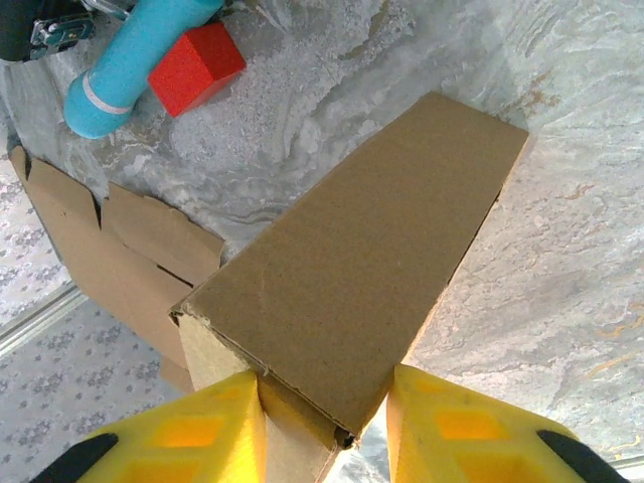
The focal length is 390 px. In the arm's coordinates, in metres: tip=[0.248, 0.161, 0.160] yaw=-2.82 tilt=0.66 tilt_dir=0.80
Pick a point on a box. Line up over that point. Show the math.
Box: pixel (327, 301)
Spot straight below the gripper: (327, 390)
Gap right in the picture ≈ -0.010 m
Gap up in the picture ≈ 0.012 m
Picture right, in the arm's axes = (cos(yaw), sin(yaw)) = (cos(-2.82), sin(-2.82)) = (-0.949, -0.316)
Picture up, in the arm's axes = (-sin(yaw), cos(yaw)) = (0.316, -0.949)
Move = gap right × picture right + gap up × picture up = -0.010 × (-0.949, -0.316) + 0.012 × (0.316, -0.949) = (0.013, -0.008) m
Target = tip + move = (0.248, 0.161) + (0.013, -0.008) = (0.261, 0.153) m
Length of the move = √(0.013² + (-0.008)²) = 0.015 m
Already lined up (within 0.02 m)? 0.015 < 0.02, so yes
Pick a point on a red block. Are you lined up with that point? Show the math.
Red block: pixel (204, 59)
Spot straight below the gripper: (327, 390)
Gap right in the picture ≈ -0.162 m
Gap up in the picture ≈ 0.019 m
Picture right, in the arm's axes = (cos(yaw), sin(yaw)) = (cos(-2.82), sin(-2.82)) = (-0.949, -0.316)
Picture up, in the arm's axes = (-sin(yaw), cos(yaw)) = (0.316, -0.949)
Move = gap right × picture right + gap up × picture up = -0.162 × (-0.949, -0.316) + 0.019 × (0.316, -0.949) = (0.160, 0.033) m
Target = tip + move = (0.248, 0.161) + (0.160, 0.033) = (0.408, 0.194) m
Length of the move = √(0.160² + 0.033²) = 0.163 m
Lined up (within 0.02 m)? 0.163 ≥ 0.02, so no
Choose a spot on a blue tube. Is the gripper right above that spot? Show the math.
Blue tube: pixel (104, 95)
Spot straight below the gripper: (327, 390)
Gap right in the picture ≈ -0.264 m
Gap up in the picture ≈ -0.016 m, ignoring height (the point only appears above the landing spot because of the viewpoint)
Picture right, in the arm's axes = (cos(yaw), sin(yaw)) = (cos(-2.82), sin(-2.82)) = (-0.949, -0.316)
Picture up, in the arm's axes = (-sin(yaw), cos(yaw)) = (0.316, -0.949)
Move = gap right × picture right + gap up × picture up = -0.264 × (-0.949, -0.316) + (-0.016) × (0.316, -0.949) = (0.245, 0.099) m
Target = tip + move = (0.248, 0.161) + (0.245, 0.099) = (0.493, 0.260) m
Length of the move = √(0.245² + 0.099²) = 0.264 m
Lined up (within 0.02 m)? 0.264 ≥ 0.02, so no
